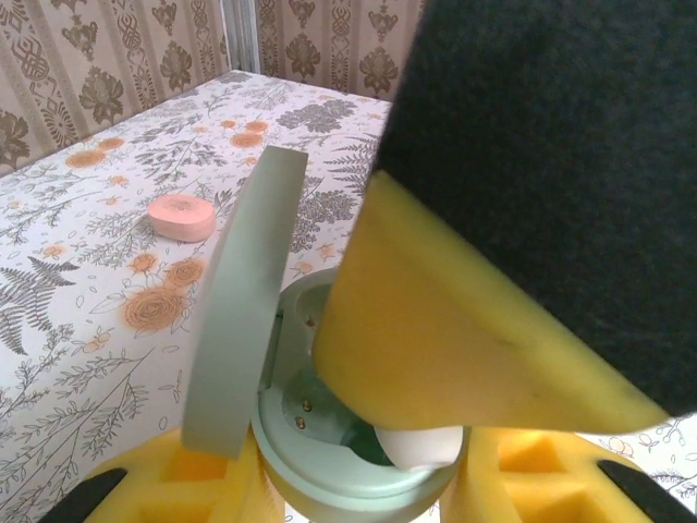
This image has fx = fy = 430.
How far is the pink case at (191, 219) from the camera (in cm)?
35.7
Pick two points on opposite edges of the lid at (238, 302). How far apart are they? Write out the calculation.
Real size: about 4.9 cm
Edges: (207, 451), (272, 148)
Apparent size = sqrt((272 - 207)^2 + (451 - 148)^2) = 310 px
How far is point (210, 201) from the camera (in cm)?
42.9
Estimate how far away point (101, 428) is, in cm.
24.8
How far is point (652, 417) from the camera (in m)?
0.037
